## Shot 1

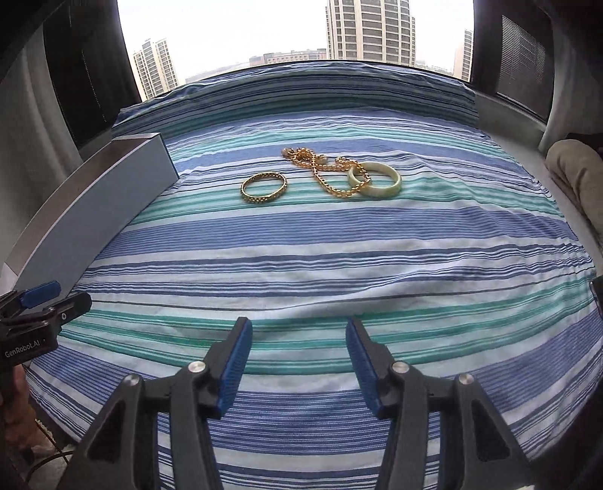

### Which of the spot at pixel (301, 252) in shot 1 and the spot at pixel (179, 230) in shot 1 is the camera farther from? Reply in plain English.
Of the spot at pixel (301, 252) in shot 1 and the spot at pixel (179, 230) in shot 1, the more distant from the viewpoint is the spot at pixel (179, 230) in shot 1.

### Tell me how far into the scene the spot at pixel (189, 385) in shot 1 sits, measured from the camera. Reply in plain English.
The z-distance from the camera to the spot at pixel (189, 385) in shot 1 is 6.5 centimetres.

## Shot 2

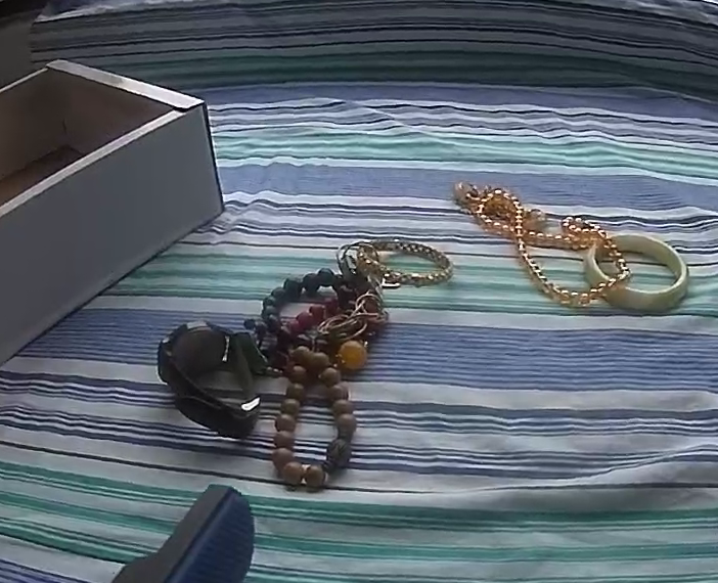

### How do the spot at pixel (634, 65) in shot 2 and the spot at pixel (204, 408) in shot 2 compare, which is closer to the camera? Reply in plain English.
Comparing the spot at pixel (634, 65) in shot 2 and the spot at pixel (204, 408) in shot 2, the smaller distance from the camera belongs to the spot at pixel (204, 408) in shot 2.

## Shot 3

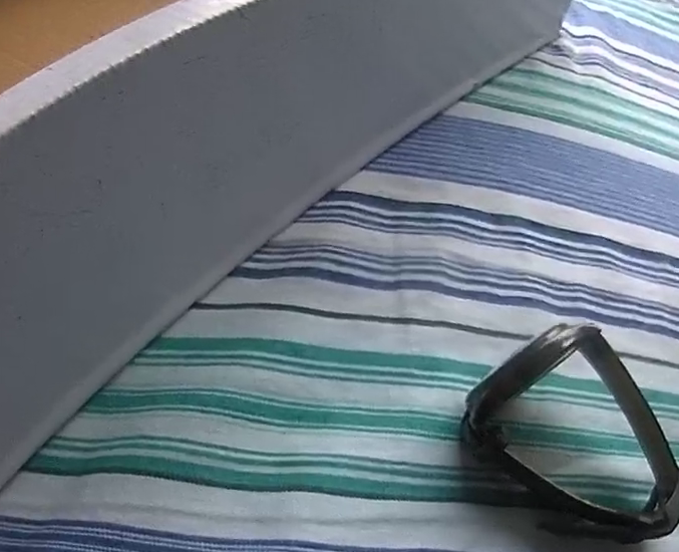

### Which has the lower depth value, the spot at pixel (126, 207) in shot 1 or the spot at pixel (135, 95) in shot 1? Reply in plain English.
From the camera's viewpoint, the closer of the spot at pixel (126, 207) in shot 1 and the spot at pixel (135, 95) in shot 1 is the spot at pixel (126, 207) in shot 1.

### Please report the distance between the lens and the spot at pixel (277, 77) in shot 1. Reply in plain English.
The spot at pixel (277, 77) in shot 1 appears at a camera distance of 47.6 centimetres.

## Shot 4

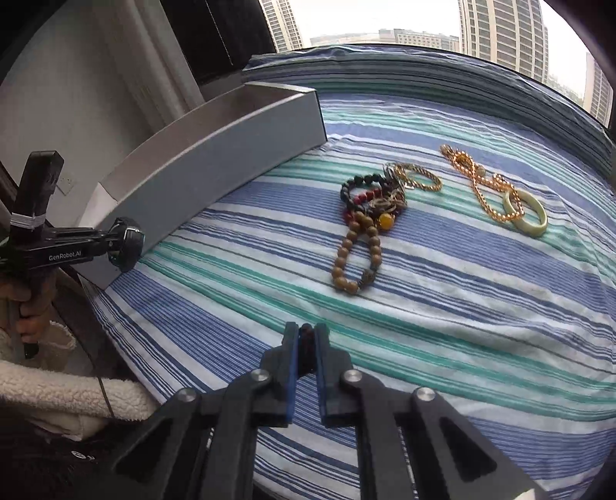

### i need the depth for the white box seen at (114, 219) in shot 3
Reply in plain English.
In camera coordinates, the white box seen at (114, 219) in shot 3 has a depth of 14.9 centimetres.

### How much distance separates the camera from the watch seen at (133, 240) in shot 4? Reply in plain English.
The camera is separated from the watch seen at (133, 240) in shot 4 by 19.7 centimetres.

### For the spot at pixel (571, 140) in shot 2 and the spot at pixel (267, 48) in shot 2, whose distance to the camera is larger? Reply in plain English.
Between the spot at pixel (571, 140) in shot 2 and the spot at pixel (267, 48) in shot 2, the object deeper in the scene is the spot at pixel (267, 48) in shot 2.

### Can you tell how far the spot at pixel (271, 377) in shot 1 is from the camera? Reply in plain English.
The spot at pixel (271, 377) in shot 1 is at a depth of 16.7 centimetres.

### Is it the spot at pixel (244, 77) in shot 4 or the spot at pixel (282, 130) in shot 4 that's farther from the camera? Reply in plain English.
Of the spot at pixel (244, 77) in shot 4 and the spot at pixel (282, 130) in shot 4, the more distant from the viewpoint is the spot at pixel (244, 77) in shot 4.

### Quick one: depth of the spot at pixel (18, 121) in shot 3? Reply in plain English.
Measured from the camera, the spot at pixel (18, 121) in shot 3 is 10.7 centimetres away.

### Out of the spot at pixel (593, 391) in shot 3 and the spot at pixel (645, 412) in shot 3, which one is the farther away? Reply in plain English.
Between the spot at pixel (593, 391) in shot 3 and the spot at pixel (645, 412) in shot 3, the object deeper in the scene is the spot at pixel (593, 391) in shot 3.

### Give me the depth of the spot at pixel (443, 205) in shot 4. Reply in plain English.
The distance from the camera to the spot at pixel (443, 205) in shot 4 is 24.8 centimetres.

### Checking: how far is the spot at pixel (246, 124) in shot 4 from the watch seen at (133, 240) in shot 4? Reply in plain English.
As the crow flies, the spot at pixel (246, 124) in shot 4 to the watch seen at (133, 240) in shot 4 is 21.7 centimetres.

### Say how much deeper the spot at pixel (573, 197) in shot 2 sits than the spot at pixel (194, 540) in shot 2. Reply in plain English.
The spot at pixel (573, 197) in shot 2 is more remote from the camera than the spot at pixel (194, 540) in shot 2 by 41.1 centimetres.

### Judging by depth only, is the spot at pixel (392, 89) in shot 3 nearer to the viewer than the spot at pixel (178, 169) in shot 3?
no

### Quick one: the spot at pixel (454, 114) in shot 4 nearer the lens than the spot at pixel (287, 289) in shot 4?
no

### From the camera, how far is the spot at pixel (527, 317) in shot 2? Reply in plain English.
Along the camera's viewing axis, the spot at pixel (527, 317) in shot 2 is 40.2 centimetres out.

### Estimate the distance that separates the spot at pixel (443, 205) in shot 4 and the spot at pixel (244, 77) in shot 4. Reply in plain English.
The estimated distance from the spot at pixel (244, 77) in shot 4 to the spot at pixel (443, 205) in shot 4 is 76.6 centimetres.

